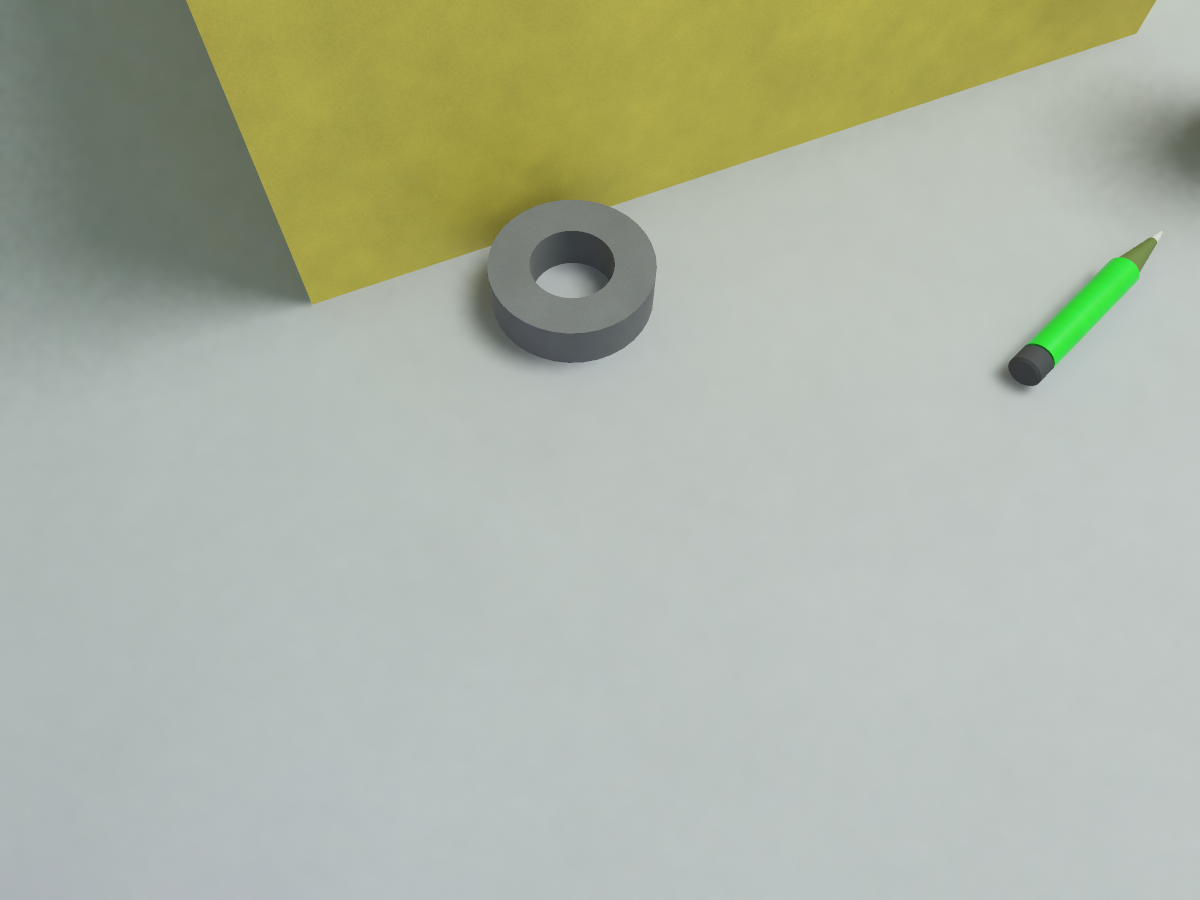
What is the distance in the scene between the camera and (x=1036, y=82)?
0.431 meters

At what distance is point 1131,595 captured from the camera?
31.5 cm

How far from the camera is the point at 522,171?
13.94 inches

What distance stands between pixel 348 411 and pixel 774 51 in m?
0.208

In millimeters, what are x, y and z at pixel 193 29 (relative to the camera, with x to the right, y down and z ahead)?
(-189, -195, 439)

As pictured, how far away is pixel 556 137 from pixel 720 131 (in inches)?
2.95

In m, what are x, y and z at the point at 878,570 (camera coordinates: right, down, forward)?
(0.094, 0.040, 0.318)

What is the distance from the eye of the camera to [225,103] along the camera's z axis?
0.417 metres

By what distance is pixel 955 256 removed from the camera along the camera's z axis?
0.383m

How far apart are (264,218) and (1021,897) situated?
0.359m

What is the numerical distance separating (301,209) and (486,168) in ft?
0.221

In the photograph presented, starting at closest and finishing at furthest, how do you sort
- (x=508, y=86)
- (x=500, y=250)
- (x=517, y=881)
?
1. (x=517, y=881)
2. (x=508, y=86)
3. (x=500, y=250)

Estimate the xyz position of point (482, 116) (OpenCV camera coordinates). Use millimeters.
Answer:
(-40, -114, 324)

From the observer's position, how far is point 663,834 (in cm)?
27.8

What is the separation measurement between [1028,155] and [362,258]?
0.936 feet

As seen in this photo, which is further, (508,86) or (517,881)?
(508,86)

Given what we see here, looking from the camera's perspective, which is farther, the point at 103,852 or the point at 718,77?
the point at 718,77

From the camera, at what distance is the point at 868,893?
271 mm

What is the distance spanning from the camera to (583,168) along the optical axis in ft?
1.203

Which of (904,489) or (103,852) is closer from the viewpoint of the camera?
(103,852)

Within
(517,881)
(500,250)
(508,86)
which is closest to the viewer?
(517,881)

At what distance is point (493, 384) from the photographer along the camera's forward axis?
35.0cm

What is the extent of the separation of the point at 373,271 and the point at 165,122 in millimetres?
133
